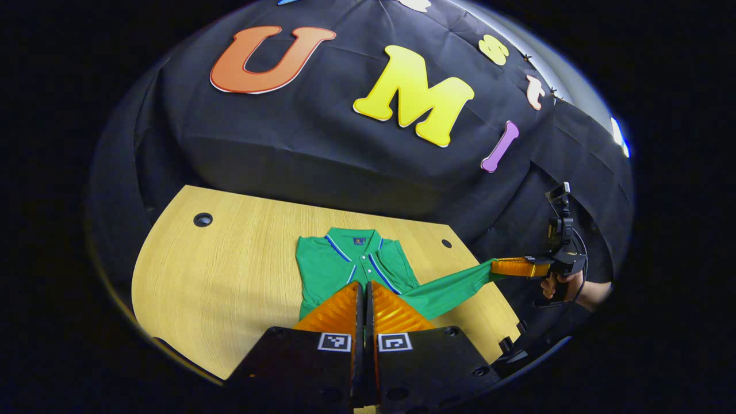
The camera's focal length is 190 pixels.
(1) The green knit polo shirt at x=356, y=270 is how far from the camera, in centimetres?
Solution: The green knit polo shirt at x=356, y=270 sits about 37.5 centimetres away.
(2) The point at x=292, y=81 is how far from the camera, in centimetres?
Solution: The point at x=292, y=81 sits about 30.9 centimetres away.
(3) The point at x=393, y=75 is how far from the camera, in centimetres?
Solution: The point at x=393, y=75 sits about 35.4 centimetres away.
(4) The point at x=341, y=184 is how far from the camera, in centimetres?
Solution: The point at x=341, y=184 sits about 53.1 centimetres away.
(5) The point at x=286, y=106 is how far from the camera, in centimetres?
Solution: The point at x=286, y=106 sits about 34.9 centimetres away.
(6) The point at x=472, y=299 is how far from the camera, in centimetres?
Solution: The point at x=472, y=299 sits about 40.0 centimetres away.
